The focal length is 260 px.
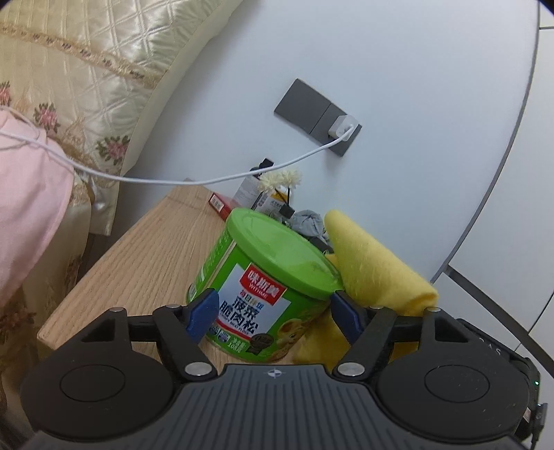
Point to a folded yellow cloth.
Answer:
[374, 273]

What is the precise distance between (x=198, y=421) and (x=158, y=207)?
27.9 centimetres

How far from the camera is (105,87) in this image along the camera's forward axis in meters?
0.268

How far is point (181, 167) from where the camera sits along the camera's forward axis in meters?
0.455

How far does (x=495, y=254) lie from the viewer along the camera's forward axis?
0.472 m

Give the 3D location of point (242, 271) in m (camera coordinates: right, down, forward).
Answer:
(-0.016, 0.020, 0.130)

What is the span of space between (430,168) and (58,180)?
0.687m

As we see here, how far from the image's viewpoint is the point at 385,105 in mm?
452

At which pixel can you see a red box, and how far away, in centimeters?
(221, 204), 38.5 centimeters

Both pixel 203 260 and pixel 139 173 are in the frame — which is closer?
pixel 203 260

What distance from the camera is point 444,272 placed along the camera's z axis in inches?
23.63

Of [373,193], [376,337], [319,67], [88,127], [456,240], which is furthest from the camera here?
[456,240]

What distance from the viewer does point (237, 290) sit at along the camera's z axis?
132 millimetres

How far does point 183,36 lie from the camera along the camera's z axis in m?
0.281

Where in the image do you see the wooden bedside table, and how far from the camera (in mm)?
(145, 262), 186 mm

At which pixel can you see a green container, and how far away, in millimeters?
(262, 287), 128 millimeters

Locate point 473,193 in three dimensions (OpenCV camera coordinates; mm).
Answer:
(539, -106, 548)

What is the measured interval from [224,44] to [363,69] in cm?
27.3

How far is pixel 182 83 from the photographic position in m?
0.396

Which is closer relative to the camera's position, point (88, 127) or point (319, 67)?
point (88, 127)

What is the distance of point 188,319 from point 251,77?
44.4cm

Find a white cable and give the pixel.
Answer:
[193,183]
